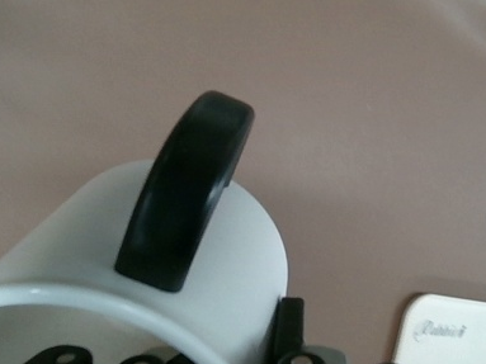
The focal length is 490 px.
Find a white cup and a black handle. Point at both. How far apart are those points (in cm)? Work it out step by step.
White cup: at (55, 292), depth ≈ 10.0 cm
Black handle: at (192, 170), depth ≈ 10.9 cm
Offset in the image plane ≈ 3.6 cm
Depth offset = 10.9 − 10.0 = 0.9 cm
Total distance = √(offset in the image plane² + depth offset²) = √(3.6² + 0.9²) = 3.7 cm
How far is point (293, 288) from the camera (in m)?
0.521
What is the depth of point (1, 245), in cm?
39.1
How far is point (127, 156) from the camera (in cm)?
43.4
